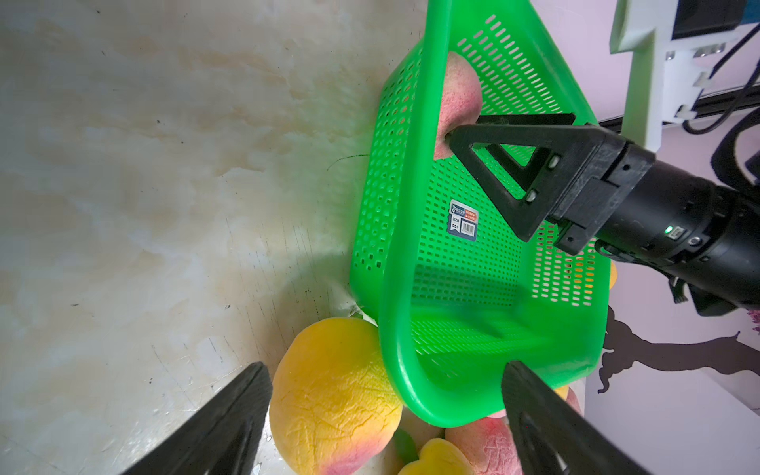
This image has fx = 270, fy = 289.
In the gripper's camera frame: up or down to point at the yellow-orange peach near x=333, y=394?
down
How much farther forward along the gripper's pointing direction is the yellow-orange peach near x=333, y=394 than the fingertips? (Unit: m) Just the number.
0.02
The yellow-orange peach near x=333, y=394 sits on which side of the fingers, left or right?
left
